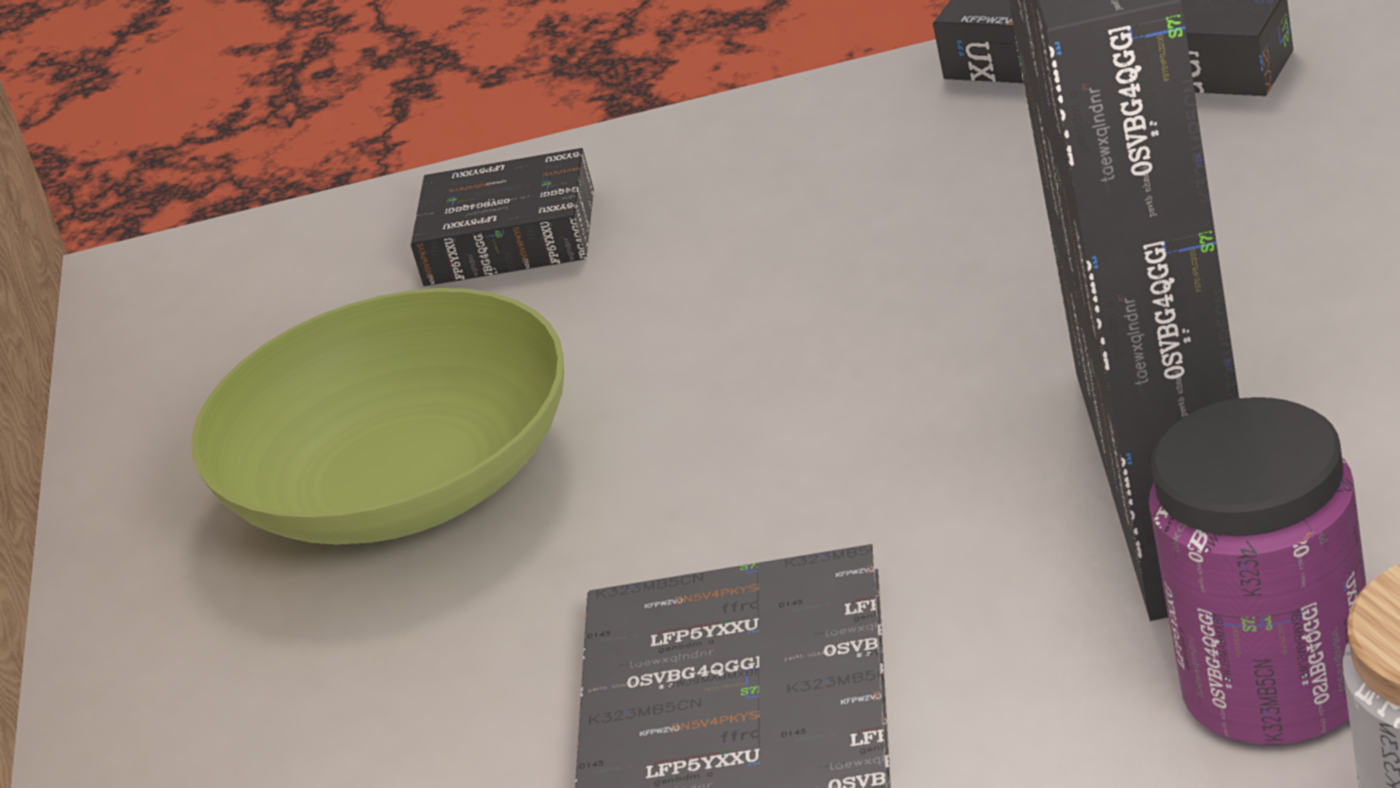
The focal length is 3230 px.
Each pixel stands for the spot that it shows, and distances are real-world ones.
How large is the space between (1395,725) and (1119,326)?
0.699ft

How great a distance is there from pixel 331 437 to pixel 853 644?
348 mm

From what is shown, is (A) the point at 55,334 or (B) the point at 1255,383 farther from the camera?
(A) the point at 55,334

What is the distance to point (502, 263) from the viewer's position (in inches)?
66.50

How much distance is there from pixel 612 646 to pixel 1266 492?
318mm

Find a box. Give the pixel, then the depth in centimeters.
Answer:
(503, 217), 168.5 centimeters

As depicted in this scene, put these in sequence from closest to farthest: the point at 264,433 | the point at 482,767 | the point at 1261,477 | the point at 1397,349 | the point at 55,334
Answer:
the point at 1261,477
the point at 482,767
the point at 1397,349
the point at 264,433
the point at 55,334

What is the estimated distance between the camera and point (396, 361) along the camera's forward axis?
63.36 inches

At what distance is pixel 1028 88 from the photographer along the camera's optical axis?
4.563 ft

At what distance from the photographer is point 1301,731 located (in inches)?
49.74

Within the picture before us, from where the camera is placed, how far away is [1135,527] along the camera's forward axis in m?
1.324

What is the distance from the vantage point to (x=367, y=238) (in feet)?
5.754

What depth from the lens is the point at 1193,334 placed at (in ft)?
4.177

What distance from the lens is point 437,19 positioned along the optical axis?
133.20 inches

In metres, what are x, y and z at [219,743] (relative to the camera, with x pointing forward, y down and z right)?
(1.421, 0.154, -0.211)

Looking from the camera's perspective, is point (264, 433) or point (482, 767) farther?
point (264, 433)

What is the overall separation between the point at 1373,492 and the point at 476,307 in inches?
17.99

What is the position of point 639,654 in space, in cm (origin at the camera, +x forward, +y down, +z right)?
(138.4, 11.2, -2.6)
